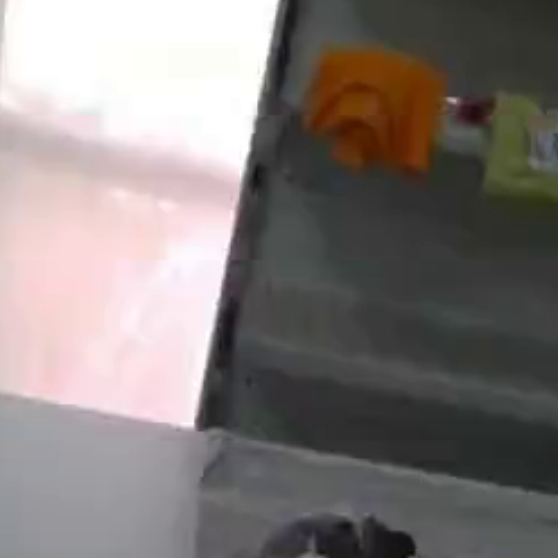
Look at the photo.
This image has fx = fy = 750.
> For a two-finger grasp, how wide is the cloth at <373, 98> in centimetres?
My estimate is 18.4 cm.
